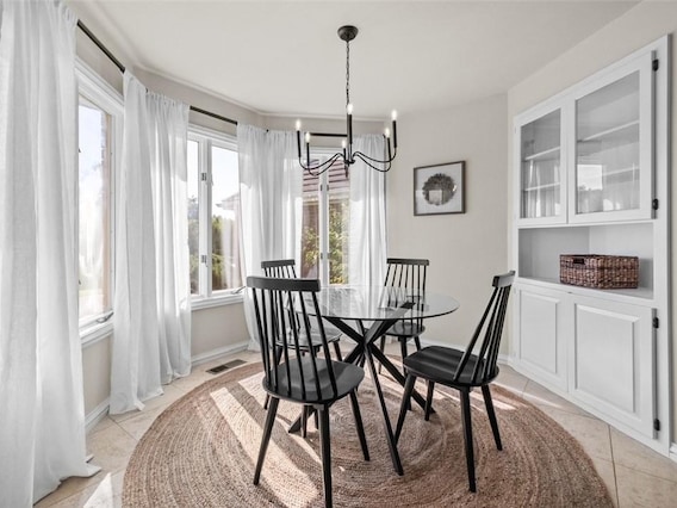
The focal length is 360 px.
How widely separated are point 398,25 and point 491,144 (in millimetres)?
1710

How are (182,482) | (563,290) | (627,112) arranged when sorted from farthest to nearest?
(563,290), (627,112), (182,482)

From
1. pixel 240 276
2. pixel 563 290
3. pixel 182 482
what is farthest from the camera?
pixel 240 276

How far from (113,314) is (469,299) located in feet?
10.5

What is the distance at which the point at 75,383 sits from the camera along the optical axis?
1.84 m

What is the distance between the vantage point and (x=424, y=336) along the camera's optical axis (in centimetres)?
412

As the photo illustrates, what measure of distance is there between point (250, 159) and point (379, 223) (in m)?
1.60

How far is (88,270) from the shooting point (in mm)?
2424

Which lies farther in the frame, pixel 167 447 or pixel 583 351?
pixel 583 351

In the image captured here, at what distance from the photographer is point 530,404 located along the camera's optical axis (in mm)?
2671

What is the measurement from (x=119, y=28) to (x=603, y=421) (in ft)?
13.5

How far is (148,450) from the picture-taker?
2.00 metres

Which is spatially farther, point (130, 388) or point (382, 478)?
point (130, 388)

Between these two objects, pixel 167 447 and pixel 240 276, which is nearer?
pixel 167 447

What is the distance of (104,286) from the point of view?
2623mm

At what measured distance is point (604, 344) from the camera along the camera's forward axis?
2469 millimetres

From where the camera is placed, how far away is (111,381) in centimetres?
247

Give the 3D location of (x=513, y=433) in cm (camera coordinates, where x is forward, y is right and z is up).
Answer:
(225, 105, -109)

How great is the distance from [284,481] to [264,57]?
9.32 feet

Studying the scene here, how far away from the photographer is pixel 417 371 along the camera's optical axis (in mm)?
1974

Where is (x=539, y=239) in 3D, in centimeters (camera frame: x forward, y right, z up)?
(335, 180, 13)

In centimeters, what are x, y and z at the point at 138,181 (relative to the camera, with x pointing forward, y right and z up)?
(262, -146, 53)

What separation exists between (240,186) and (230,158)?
35 cm
